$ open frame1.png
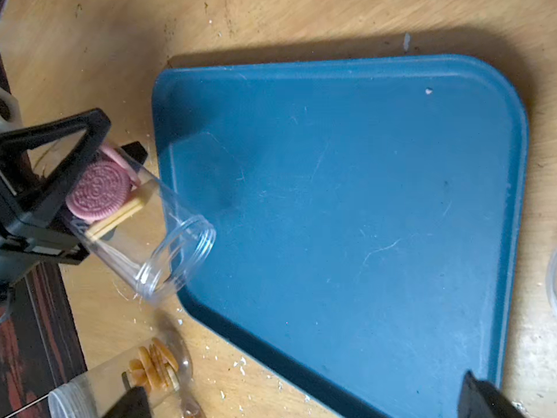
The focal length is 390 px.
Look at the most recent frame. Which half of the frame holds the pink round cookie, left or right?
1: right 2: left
2: left
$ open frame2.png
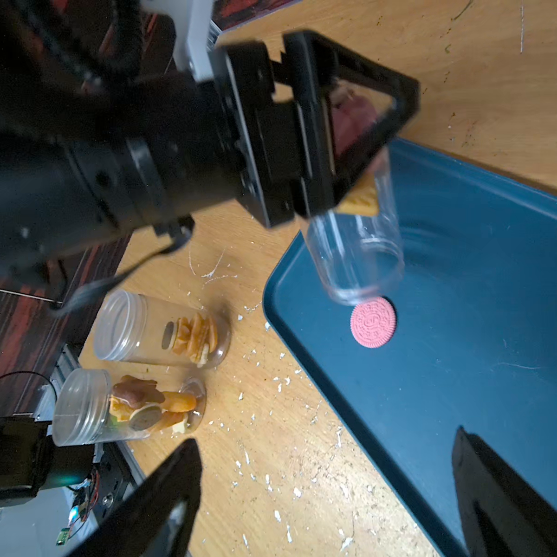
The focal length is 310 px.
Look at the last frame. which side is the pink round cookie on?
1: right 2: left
1: right
